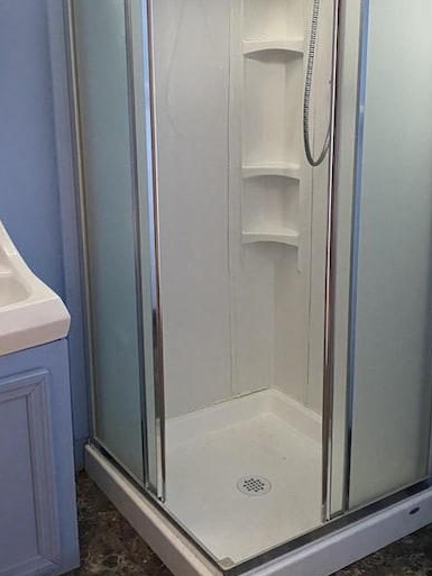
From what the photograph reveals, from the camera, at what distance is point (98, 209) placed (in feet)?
7.66

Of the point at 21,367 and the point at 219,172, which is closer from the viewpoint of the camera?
the point at 21,367

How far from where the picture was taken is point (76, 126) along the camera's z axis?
2.32 metres

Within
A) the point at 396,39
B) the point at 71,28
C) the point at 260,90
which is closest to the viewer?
the point at 396,39

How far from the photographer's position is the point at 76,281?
8.23 ft

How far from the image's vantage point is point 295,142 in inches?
106

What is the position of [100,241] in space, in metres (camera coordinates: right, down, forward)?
(-0.37, -0.15, 2.36)

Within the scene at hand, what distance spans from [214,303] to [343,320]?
2.73ft

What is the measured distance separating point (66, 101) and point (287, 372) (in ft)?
4.43

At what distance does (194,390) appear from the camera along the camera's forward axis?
9.45ft

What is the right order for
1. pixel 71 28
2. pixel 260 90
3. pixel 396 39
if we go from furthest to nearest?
pixel 260 90 > pixel 71 28 > pixel 396 39

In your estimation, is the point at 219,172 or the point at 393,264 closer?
the point at 393,264

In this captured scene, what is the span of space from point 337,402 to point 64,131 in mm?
1175

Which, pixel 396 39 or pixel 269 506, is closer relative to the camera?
pixel 396 39

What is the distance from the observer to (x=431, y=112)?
2035 mm

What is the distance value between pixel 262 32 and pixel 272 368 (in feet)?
4.28

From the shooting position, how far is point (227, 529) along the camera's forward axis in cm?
234

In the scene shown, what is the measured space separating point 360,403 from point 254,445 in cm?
71

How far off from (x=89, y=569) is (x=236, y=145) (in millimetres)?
1463

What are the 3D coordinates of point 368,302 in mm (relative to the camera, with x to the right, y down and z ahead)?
(421, 38, 2108)

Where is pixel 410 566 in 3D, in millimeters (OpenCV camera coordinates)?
(555, 794, 2270)

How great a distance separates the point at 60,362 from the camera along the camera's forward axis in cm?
198

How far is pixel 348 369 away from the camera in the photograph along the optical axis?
83.9 inches
